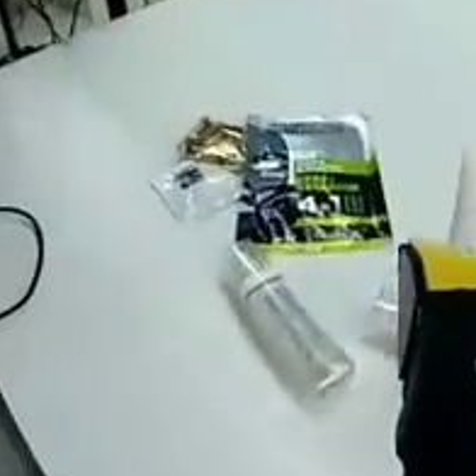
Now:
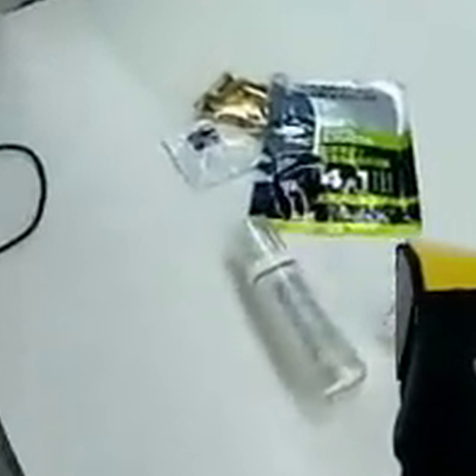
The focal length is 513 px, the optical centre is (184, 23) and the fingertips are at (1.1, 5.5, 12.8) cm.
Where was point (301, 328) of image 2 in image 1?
[292, 333]
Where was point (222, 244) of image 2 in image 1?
[213, 268]
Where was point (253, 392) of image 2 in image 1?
[250, 398]
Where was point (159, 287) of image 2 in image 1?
[159, 312]
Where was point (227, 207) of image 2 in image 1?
[214, 236]
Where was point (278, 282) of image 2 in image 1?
[266, 296]
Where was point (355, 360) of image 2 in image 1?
[343, 358]
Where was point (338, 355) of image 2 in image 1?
[326, 354]
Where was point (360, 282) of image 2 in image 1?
[340, 292]
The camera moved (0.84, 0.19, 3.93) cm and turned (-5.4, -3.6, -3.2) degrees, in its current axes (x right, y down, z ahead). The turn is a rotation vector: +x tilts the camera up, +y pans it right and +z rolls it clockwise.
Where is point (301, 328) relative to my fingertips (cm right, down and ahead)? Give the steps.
Same point in image 1: (292, 333)
Lens distortion: too large to triangulate
Depth by eye ≈ 23.2 cm
Right of the camera ≈ 6.2 cm
Down from the camera ≈ 16.1 cm
From the fingertips = (right, down, depth) - fingertips = (6.2, 16.1, 23.2) - (1.1, 5.5, 12.8) = (5.1, 10.6, 10.4) cm
If I closed now, would that point be between the fingertips? no
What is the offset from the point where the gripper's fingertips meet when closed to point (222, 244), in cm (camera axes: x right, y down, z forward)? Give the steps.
Same point in image 1: (213, 268)
Lens distortion: too large to triangulate
Depth by eye ≈ 30.9 cm
Right of the camera ≈ 2.4 cm
Down from the camera ≈ 14.2 cm
From the fingertips = (right, down, depth) - fingertips = (2.4, 14.2, 30.9) - (1.1, 5.5, 12.8) = (1.3, 8.7, 18.1) cm
If I closed now, would that point be between the fingertips? no
